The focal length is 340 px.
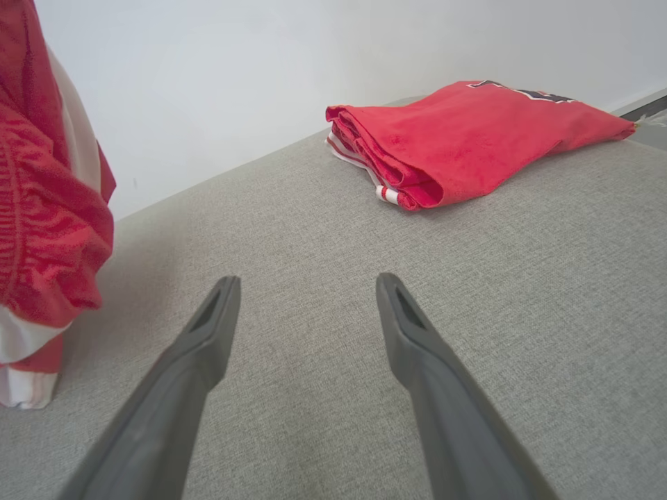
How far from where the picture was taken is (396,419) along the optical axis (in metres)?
0.149

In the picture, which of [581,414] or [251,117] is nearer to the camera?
[581,414]

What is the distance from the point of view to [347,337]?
18.6 centimetres

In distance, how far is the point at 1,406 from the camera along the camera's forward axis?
19.9 centimetres

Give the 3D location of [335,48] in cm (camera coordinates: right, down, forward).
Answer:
(0.4, -34.3, 60.1)

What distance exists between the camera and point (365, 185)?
0.300 meters

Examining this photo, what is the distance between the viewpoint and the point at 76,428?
176mm

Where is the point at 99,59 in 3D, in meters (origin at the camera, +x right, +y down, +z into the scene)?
(-0.347, -0.284, 0.501)

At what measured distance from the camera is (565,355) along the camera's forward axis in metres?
0.152

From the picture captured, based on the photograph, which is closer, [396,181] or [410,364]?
[410,364]

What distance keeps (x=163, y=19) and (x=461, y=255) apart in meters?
0.561

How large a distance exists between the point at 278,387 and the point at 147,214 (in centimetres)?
30.7

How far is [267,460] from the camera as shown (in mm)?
147

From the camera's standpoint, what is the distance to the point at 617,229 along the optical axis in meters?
0.199

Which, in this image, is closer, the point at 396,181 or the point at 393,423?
the point at 393,423

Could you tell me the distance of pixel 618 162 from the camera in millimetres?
251

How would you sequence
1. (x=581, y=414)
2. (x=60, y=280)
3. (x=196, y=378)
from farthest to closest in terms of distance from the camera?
1. (x=60, y=280)
2. (x=581, y=414)
3. (x=196, y=378)

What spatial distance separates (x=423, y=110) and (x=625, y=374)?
0.808 ft

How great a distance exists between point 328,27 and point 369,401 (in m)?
0.613

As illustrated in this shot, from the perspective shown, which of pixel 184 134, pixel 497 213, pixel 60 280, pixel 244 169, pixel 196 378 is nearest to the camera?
pixel 196 378

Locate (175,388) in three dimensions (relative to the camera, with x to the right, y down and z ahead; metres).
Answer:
(-0.032, 0.028, 0.065)

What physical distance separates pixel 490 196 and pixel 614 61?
33.26 inches

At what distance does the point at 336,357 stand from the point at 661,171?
25.3cm
